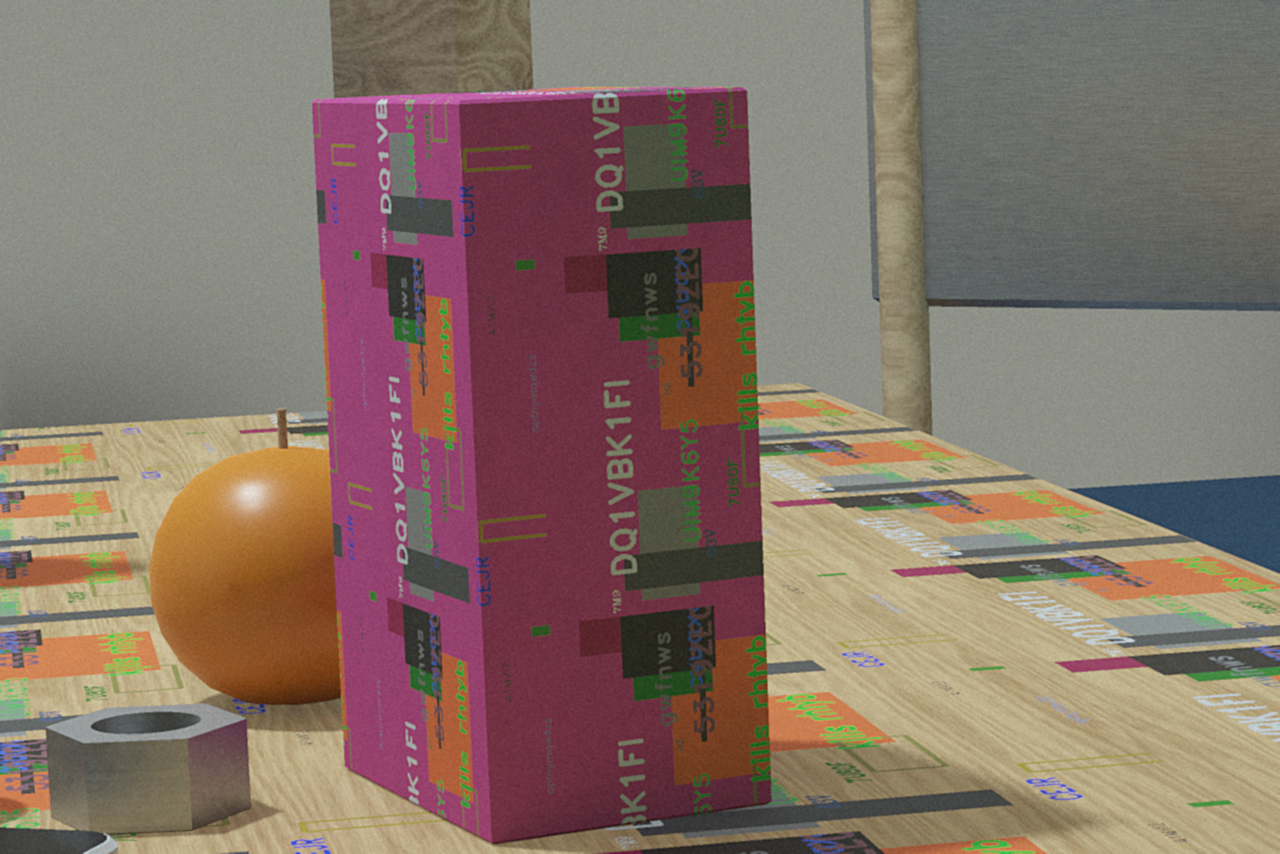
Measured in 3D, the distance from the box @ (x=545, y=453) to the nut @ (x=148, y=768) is 113 millimeters.
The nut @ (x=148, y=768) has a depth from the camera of 729 millimeters.
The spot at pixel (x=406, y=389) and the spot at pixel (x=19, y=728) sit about 180 millimeters from each other.
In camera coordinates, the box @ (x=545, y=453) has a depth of 704 millimeters.
